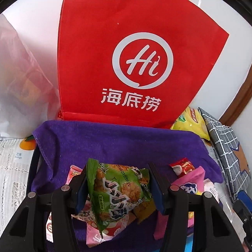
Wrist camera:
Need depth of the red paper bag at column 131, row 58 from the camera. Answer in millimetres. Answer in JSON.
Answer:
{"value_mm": 134}
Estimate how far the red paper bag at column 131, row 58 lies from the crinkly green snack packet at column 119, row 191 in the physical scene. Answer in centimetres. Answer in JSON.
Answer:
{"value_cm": 14.7}
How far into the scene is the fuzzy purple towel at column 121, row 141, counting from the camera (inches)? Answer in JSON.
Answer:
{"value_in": 8.7}
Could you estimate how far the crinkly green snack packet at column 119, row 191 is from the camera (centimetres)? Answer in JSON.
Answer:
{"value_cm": 8.3}
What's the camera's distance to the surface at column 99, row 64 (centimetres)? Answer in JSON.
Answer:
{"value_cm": 13.4}
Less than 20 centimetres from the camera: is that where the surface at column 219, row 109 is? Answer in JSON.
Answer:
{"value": false}
